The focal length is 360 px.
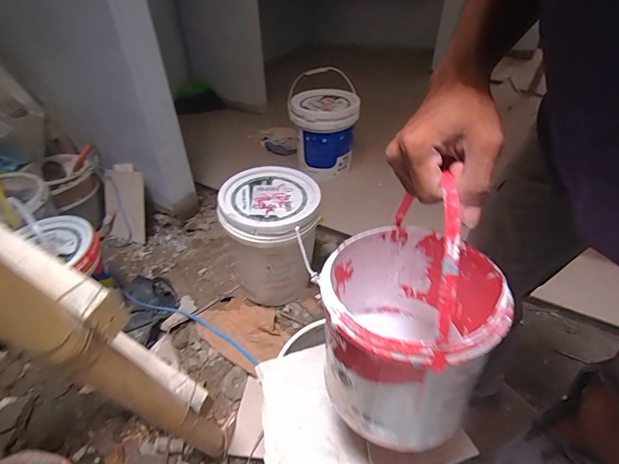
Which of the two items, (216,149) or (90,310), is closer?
(90,310)

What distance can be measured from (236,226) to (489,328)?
731mm

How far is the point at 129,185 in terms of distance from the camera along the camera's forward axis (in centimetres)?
140.3

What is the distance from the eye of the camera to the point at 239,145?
1937 millimetres

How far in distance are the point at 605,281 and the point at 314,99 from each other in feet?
3.980

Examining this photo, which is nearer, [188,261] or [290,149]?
[188,261]

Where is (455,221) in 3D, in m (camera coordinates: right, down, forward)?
(0.113, -0.008, 0.294)

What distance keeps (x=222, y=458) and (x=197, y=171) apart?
1300mm

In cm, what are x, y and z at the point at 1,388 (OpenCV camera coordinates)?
(-93.9, 47.7, 98.7)

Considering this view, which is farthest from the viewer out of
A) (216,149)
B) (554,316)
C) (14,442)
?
(216,149)

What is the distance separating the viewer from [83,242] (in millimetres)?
969

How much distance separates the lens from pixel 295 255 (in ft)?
3.537

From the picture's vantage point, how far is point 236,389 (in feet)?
3.236

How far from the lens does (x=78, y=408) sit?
0.962 metres

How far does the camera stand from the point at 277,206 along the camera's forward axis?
1026 millimetres

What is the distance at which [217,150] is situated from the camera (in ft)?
6.209

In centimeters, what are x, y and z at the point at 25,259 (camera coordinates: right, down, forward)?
(-35.1, 3.4, 40.3)

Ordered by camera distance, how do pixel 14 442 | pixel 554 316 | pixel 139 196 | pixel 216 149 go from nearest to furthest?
pixel 14 442 < pixel 554 316 < pixel 139 196 < pixel 216 149

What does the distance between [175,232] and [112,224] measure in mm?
298

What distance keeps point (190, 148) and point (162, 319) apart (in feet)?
3.236

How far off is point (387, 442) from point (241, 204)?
0.747 metres

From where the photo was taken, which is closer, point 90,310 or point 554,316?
point 90,310

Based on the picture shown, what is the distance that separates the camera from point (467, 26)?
0.342 metres
